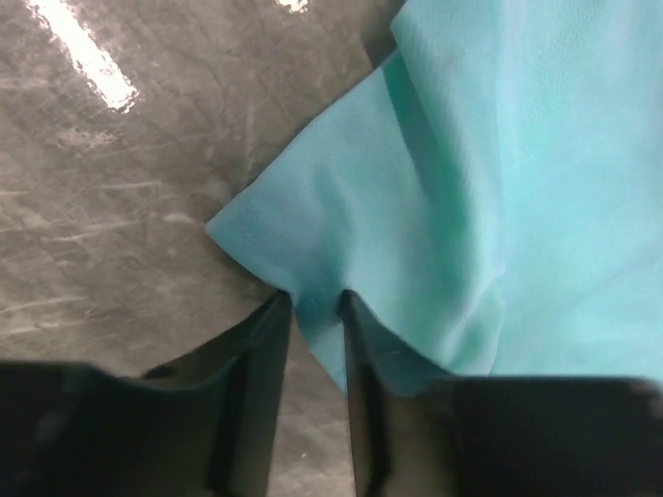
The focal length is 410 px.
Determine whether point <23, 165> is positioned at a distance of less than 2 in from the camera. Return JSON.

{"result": false}

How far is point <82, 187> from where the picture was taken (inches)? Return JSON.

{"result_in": 4.6}

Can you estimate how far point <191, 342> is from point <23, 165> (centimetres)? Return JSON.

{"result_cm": 7.8}

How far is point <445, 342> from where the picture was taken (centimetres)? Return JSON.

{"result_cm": 16.7}

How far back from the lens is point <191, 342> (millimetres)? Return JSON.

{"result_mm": 151}

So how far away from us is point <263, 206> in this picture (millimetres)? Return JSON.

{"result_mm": 129}

